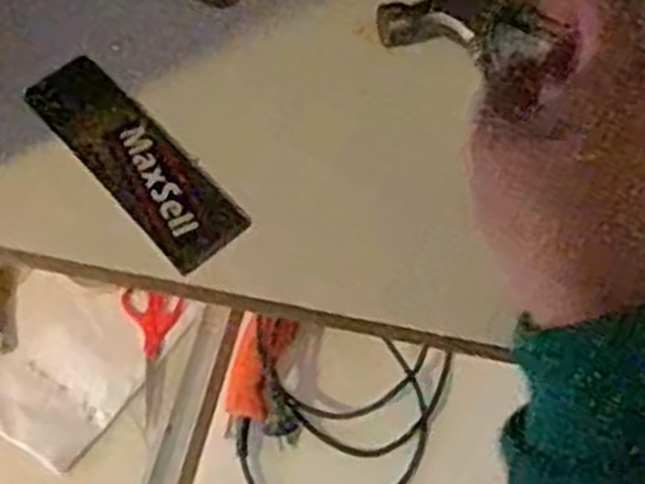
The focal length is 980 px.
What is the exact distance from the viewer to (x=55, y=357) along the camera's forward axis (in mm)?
1065

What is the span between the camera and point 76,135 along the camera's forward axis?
0.500 meters

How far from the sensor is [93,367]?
1.063 meters

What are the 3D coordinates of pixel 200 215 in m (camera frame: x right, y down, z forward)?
(-0.061, -0.013, 0.481)

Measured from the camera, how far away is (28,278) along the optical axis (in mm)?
1087

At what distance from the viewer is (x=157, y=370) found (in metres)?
1.055

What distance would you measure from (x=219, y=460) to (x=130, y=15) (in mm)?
577

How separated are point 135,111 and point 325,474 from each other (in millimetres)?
566

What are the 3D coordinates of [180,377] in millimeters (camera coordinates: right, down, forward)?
(-152, 143, 1038)

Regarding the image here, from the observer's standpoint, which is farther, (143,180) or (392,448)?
(392,448)

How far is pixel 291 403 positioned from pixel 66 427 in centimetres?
24.1

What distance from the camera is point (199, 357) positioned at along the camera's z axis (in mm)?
1039

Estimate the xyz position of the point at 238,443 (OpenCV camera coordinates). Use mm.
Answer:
(-86, 202, 993)

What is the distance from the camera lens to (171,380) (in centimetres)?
104.1

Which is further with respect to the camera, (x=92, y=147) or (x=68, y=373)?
(x=68, y=373)

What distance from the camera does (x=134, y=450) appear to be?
39.97 inches

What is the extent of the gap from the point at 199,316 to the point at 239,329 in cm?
6.0

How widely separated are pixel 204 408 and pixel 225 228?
56.2 cm

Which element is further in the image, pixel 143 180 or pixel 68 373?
pixel 68 373

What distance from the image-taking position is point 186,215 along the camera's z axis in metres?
0.481

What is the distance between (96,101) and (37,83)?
32 millimetres
